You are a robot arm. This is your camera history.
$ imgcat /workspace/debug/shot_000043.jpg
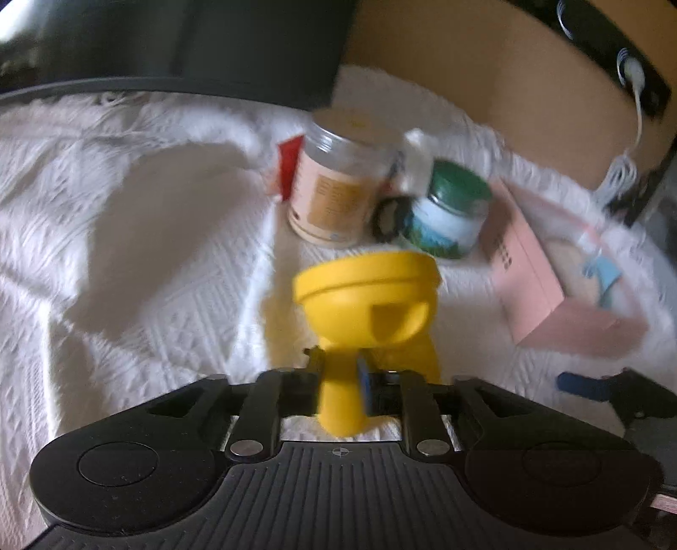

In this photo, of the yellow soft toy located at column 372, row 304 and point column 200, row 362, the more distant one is point column 200, row 362.
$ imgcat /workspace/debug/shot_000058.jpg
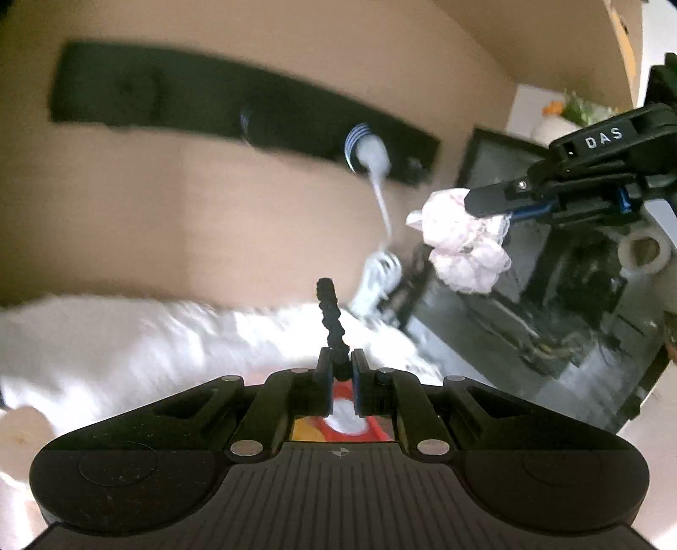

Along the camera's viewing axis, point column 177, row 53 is 21.4 cm out.
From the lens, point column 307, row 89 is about 29.9 cm away.
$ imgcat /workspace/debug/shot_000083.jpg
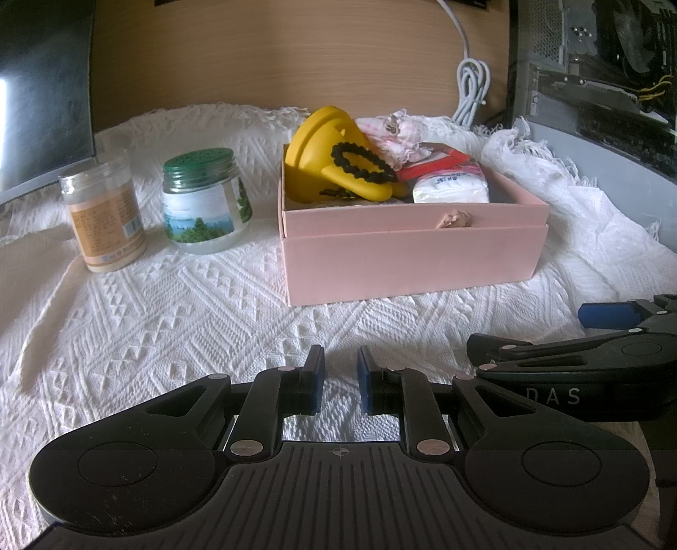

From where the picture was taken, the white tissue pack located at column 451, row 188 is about 21.0 cm away.
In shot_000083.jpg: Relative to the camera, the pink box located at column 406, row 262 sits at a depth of 20.2 cm.
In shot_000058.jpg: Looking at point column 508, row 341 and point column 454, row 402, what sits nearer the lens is point column 454, row 402.
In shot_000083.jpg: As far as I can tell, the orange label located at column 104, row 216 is 21.1 cm from the camera.
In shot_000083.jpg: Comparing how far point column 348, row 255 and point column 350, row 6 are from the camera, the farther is point column 350, row 6.
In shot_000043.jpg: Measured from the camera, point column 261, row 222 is 26.4 cm away.
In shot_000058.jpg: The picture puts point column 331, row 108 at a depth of 32.4 cm.
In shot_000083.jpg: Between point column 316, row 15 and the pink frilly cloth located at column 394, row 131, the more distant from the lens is point column 316, row 15.
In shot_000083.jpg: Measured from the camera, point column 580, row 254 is 25.2 cm away.
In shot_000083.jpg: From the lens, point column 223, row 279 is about 23.1 cm away.
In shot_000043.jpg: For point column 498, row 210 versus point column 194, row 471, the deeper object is point column 498, row 210.
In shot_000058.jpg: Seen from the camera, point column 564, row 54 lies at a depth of 29.3 cm.
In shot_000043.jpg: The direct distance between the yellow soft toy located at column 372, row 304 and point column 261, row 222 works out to 16.1 cm.
